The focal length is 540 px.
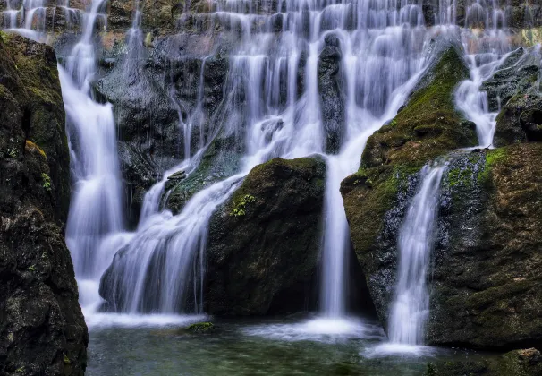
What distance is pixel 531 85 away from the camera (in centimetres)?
1247

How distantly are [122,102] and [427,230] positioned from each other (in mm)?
10817

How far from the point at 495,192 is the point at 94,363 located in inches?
249

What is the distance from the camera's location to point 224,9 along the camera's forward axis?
20.1 meters

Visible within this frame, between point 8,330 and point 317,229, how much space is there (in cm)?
722

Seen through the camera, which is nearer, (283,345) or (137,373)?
(137,373)

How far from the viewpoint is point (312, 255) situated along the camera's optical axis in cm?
1107

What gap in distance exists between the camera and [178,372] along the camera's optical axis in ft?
23.7

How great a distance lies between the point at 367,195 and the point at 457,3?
39.9 feet

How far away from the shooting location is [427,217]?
8.66m

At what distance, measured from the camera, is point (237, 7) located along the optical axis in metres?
20.0

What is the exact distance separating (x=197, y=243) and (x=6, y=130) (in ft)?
19.4

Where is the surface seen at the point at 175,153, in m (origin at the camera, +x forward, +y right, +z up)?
(16.06, -2.81, 1.01)

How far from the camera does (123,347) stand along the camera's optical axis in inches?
332

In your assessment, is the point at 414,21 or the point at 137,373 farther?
the point at 414,21

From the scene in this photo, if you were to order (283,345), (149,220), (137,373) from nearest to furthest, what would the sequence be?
(137,373)
(283,345)
(149,220)

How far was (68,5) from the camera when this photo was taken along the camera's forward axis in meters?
20.4

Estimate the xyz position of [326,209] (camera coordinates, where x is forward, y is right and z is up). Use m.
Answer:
(11.28, 1.14, -0.44)

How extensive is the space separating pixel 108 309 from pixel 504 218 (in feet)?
25.0

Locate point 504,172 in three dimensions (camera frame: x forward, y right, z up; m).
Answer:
(8.27, 3.55, 0.24)

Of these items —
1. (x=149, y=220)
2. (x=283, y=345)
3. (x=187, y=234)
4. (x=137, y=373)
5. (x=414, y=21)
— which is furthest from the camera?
(x=414, y=21)

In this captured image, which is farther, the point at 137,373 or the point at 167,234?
the point at 167,234

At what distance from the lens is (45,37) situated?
19.1m
